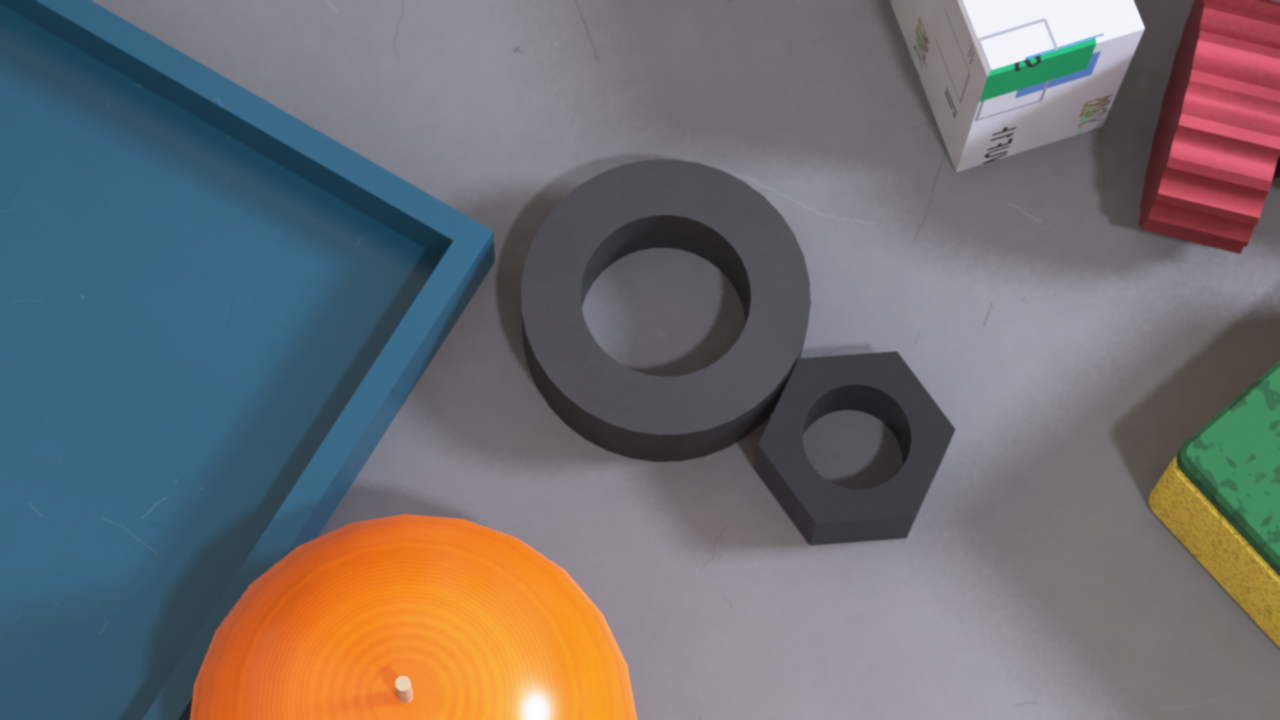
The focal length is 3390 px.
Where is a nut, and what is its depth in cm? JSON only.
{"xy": [877, 397], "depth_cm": 63.9}
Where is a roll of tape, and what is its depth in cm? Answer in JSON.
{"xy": [686, 223], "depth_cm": 64.4}
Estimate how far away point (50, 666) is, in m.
0.629
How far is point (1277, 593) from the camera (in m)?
0.617
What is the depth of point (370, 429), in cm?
63.2
